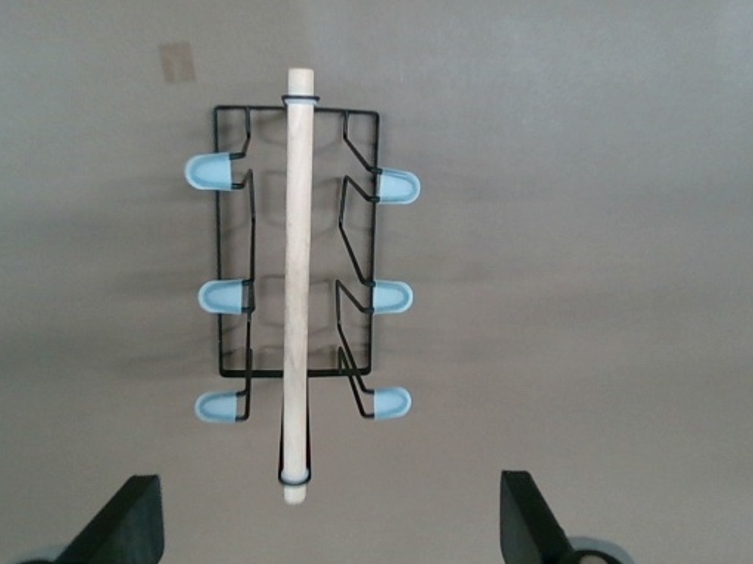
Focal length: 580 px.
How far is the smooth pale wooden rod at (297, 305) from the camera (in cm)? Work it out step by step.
True size ≈ 25.1 cm
Edge pixels: (296, 504), (300, 68)
Size in the image = √((300 - 296)² + (504 - 68)²) = 436 px
Depth = focal length · true size / size in the image = 580 · 25.1 / 436 = 33.4 cm
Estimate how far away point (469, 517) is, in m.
0.567
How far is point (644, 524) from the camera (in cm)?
59.6
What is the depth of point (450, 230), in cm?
49.8
